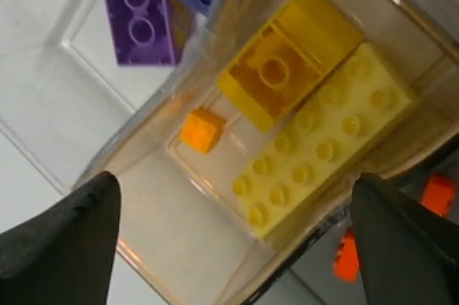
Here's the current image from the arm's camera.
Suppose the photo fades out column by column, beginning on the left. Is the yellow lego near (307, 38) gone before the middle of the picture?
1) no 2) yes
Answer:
1
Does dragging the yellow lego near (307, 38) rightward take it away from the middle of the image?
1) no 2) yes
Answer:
2
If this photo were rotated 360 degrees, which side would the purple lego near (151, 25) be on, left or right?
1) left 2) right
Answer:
1
